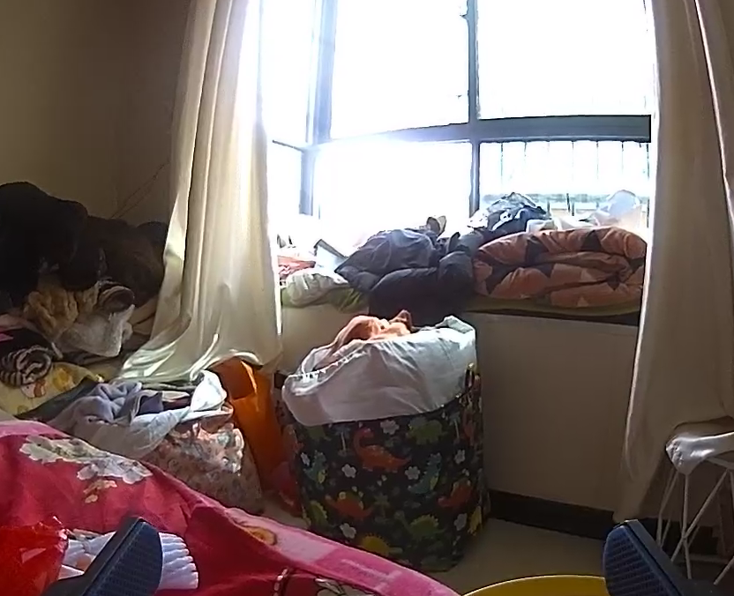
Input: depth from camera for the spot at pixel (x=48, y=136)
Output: Relative to the camera, the spot at pixel (x=48, y=136) sits at a depth of 7.6 feet.
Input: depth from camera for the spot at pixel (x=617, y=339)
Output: Relative to the camera, the spot at pixel (x=617, y=339) sits at a depth of 4.4 feet.
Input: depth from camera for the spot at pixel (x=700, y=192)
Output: Relative to the camera, the spot at pixel (x=700, y=192) sits at a depth of 3.6 feet.
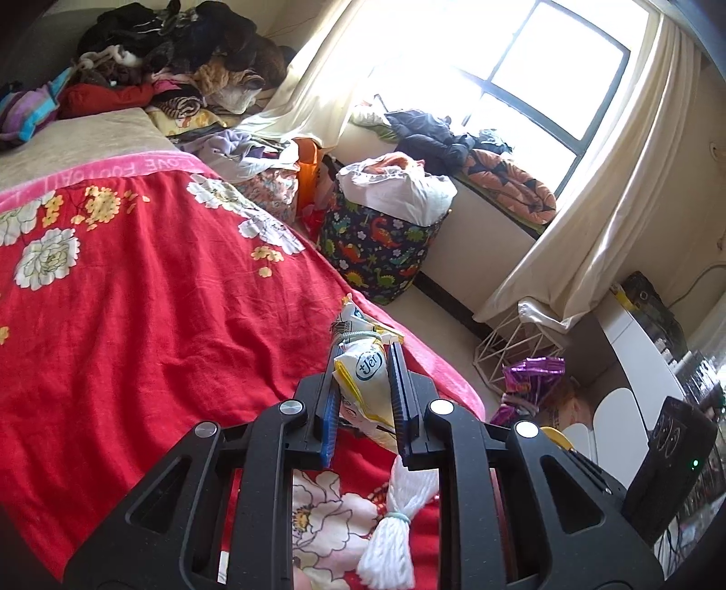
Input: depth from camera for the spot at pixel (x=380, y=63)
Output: Relative to the camera, the spot at pixel (x=380, y=63) sits at a depth of 4.7 feet.
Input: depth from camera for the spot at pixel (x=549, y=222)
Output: Relative to the camera, the spot at pixel (x=549, y=222) sits at a depth of 3.7 feet.
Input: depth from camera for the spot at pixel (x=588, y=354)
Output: Relative to the camera, the spot at pixel (x=588, y=354) sits at a depth of 3.6 feet.
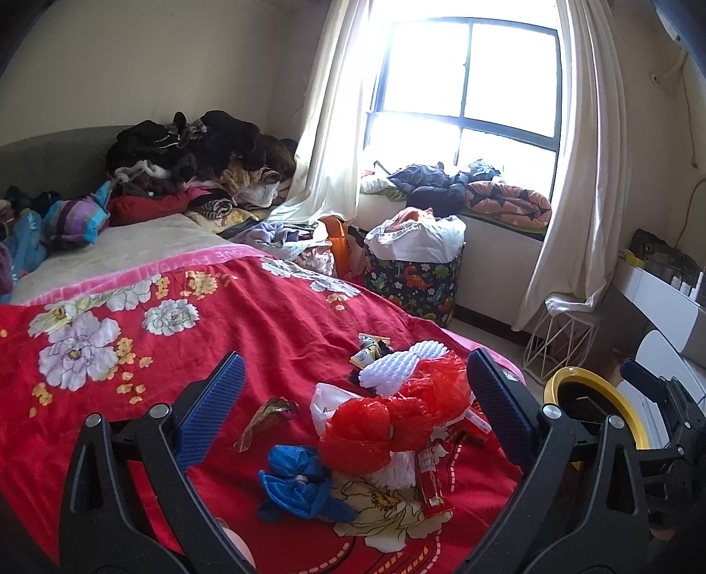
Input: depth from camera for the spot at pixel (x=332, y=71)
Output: Relative to the camera, the spot at pixel (x=332, y=71) sits at a depth of 4.8 feet.
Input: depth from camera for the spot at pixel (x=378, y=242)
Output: Relative to the camera, the spot at pixel (x=378, y=242) sits at a depth of 4.1 feet.
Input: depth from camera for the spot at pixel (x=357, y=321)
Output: Relative to the camera, the spot at pixel (x=357, y=321) sits at a depth of 1.5 feet.
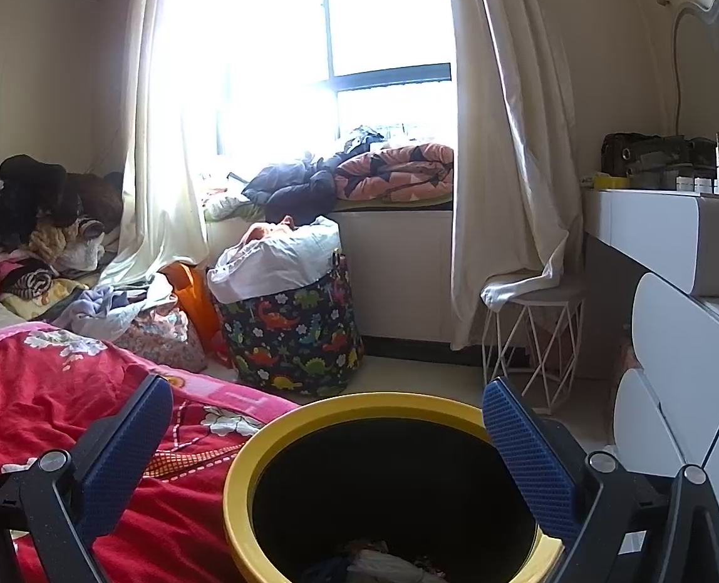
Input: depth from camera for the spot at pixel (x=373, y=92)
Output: Relative to the camera, the spot at pixel (x=373, y=92) sits at a depth of 6.8 feet.
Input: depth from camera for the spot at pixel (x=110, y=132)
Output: Relative to the camera, the spot at pixel (x=110, y=132) sits at a depth of 6.2 feet.
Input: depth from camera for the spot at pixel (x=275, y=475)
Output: Relative to the camera, the spot at pixel (x=275, y=475) sits at a depth of 1.0 feet.
